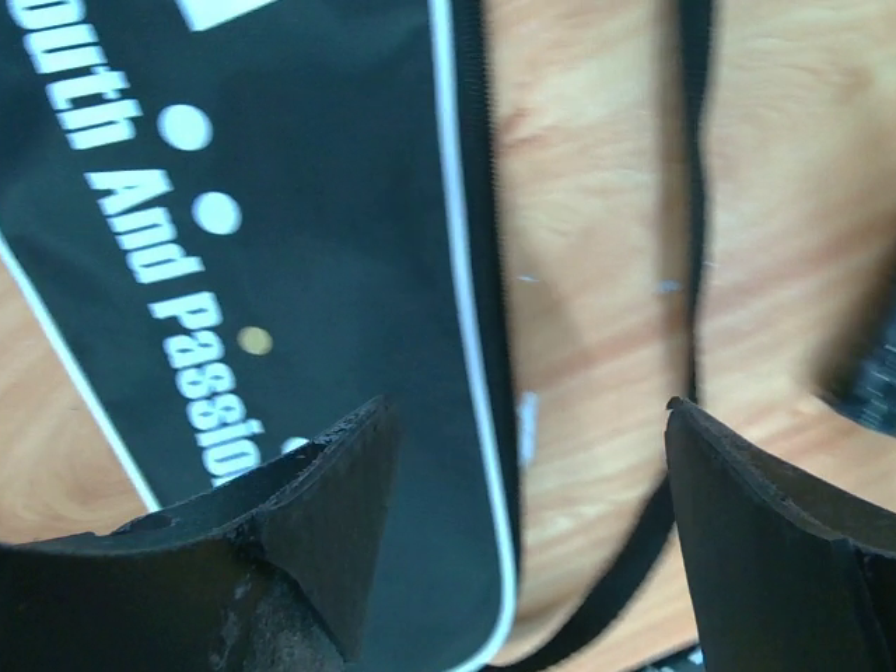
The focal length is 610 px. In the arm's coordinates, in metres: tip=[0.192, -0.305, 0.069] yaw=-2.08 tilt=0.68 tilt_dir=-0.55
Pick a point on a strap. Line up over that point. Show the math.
Strap: at (608, 598)
Where the gripper would land: (527, 357)
Offset right in the image ~ 0.033 m
Offset up in the image ~ -0.095 m
Image right, in the arm's axes = (cos(yaw), sin(yaw)) = (cos(-2.08), sin(-2.08)) = (-0.487, -0.873)
Image up, in the arm's axes = (-sin(yaw), cos(yaw)) = (0.873, -0.487)
Move = offset right * image right + offset up * image up = 0.033 * (-0.487, -0.873) + (-0.095) * (0.873, -0.487) = (-0.099, 0.017) m
New position = tip + move = (0.192, -0.305) + (-0.099, 0.017) = (0.093, -0.288) m
Length of the move = sqrt((-0.099)**2 + 0.017**2) = 0.100 m
Lined up already (within 0.02 m)? 0.100 >= 0.02, so no
